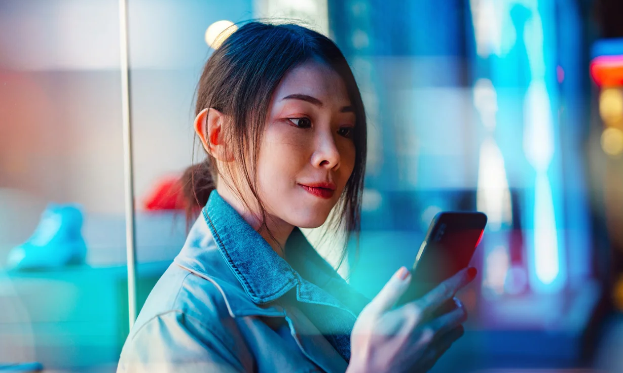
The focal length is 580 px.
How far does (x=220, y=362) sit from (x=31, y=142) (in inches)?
24.5

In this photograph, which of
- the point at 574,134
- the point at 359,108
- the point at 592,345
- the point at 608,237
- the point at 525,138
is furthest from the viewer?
the point at 608,237

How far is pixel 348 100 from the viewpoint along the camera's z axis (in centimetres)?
82

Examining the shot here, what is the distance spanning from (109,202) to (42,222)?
0.45 feet

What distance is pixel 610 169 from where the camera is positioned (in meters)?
5.87

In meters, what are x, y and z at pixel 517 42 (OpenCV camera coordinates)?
(1.07, -0.74, 3.06)

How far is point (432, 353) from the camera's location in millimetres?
736

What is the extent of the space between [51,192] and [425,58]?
1.06 metres

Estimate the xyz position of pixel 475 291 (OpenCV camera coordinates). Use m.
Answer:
(0.84, 0.54, 3.00)

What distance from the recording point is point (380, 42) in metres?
1.66

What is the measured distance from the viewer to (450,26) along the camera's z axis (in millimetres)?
2957

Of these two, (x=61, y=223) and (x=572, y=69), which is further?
(x=572, y=69)

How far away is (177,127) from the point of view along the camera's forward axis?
3.40ft

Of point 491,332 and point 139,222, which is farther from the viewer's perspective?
point 491,332

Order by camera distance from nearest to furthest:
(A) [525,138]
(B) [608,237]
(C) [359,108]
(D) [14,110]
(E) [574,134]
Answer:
1. (C) [359,108]
2. (D) [14,110]
3. (A) [525,138]
4. (E) [574,134]
5. (B) [608,237]

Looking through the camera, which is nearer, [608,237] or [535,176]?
[535,176]

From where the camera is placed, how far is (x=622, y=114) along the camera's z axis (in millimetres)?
5224

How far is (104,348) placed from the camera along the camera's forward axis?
1.25 metres

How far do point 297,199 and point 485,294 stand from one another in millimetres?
3017

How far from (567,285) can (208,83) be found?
418 cm

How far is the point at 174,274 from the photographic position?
28.5 inches

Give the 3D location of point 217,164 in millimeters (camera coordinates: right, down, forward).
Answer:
(-142, -33, 860)

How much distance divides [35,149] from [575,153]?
3.20 m
